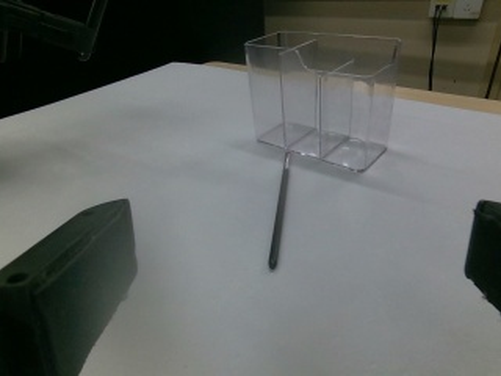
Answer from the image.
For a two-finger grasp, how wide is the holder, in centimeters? 13.1 cm
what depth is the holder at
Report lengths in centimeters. 27.3 cm
